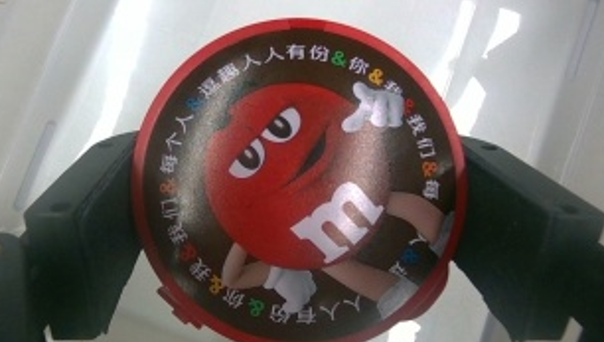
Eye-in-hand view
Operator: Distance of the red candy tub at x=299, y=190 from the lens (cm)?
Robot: 7.3 cm
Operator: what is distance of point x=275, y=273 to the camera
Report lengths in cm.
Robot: 7.2 cm
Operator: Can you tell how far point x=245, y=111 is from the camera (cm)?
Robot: 7.4 cm
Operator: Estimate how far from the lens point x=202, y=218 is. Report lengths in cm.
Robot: 7.2 cm
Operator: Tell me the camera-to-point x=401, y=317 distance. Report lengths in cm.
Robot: 7.5 cm
